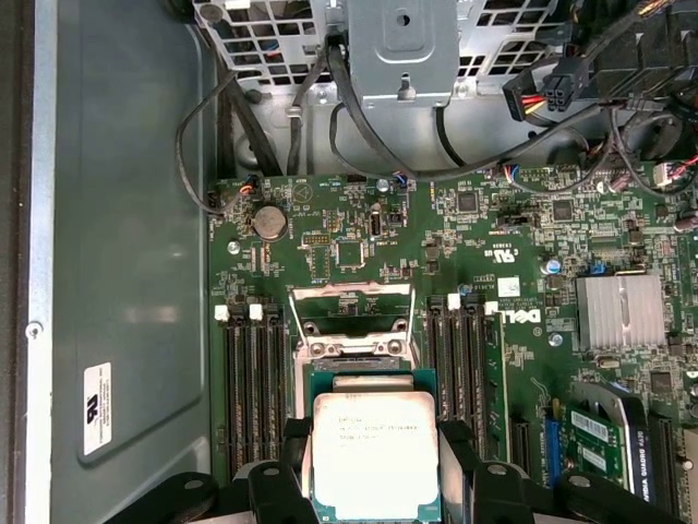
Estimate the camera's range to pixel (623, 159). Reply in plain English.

As far as I can tell, pixel (623, 159) is 256 millimeters from the camera.

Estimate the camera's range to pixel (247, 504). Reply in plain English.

As far as I can tell, pixel (247, 504) is 97 millimeters from the camera.

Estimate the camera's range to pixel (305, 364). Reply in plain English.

As far as I can tell, pixel (305, 364) is 262 millimeters from the camera.

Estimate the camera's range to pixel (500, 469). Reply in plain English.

As far as I can tell, pixel (500, 469) is 105 millimeters from the camera.

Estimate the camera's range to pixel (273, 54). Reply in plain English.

As far as I can tell, pixel (273, 54) is 246 millimeters from the camera.

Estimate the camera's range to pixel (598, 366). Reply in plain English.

As far as I can tell, pixel (598, 366) is 256 millimeters from the camera.

